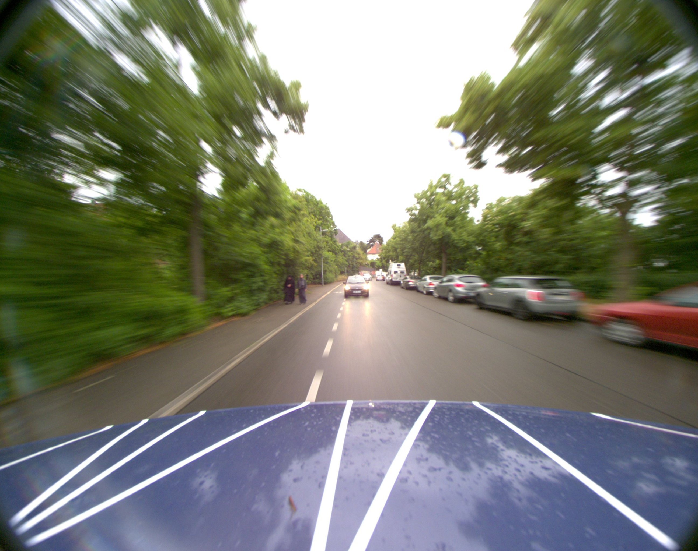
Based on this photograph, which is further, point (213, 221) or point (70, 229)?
point (213, 221)

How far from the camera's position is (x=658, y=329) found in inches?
172

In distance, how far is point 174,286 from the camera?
11.5 meters

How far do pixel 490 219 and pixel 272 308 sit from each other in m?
16.4

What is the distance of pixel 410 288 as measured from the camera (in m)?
25.3

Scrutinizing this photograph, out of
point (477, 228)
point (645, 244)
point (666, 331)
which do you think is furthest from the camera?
point (477, 228)

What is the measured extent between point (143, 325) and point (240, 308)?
3475mm

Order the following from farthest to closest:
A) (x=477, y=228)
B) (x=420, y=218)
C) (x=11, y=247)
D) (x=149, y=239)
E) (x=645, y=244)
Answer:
(x=420, y=218)
(x=477, y=228)
(x=645, y=244)
(x=149, y=239)
(x=11, y=247)

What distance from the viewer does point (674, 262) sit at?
9482 mm

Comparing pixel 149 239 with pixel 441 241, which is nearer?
pixel 149 239

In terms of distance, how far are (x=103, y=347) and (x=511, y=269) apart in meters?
22.2

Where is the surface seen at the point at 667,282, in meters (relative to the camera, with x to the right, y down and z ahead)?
(11.62, 0.16, 8.99)

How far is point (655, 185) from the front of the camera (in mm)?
6359

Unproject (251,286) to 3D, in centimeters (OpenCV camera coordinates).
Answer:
(-374, 32, 924)

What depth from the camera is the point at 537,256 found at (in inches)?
585

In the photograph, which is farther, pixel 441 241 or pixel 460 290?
pixel 441 241

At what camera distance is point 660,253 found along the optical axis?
37.9ft

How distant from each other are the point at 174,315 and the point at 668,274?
18.4 m

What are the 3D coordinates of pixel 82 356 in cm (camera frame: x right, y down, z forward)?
(-402, 117, 367)

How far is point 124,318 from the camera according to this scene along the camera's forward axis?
4.12m

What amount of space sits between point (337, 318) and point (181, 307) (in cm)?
506

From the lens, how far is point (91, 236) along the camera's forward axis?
3588 mm

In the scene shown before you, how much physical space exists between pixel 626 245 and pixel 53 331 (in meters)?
12.6
